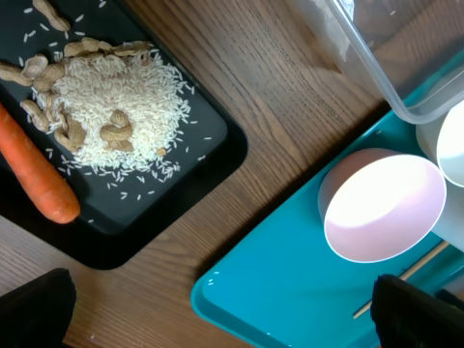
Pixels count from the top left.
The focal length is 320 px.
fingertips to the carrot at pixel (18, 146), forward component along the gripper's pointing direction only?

15.8 cm

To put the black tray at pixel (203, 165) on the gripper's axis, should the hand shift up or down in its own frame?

down

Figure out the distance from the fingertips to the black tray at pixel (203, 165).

20.5 cm

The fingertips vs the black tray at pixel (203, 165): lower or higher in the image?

lower

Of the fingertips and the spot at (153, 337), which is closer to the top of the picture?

the fingertips

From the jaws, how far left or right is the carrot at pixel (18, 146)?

left by 16.2 cm

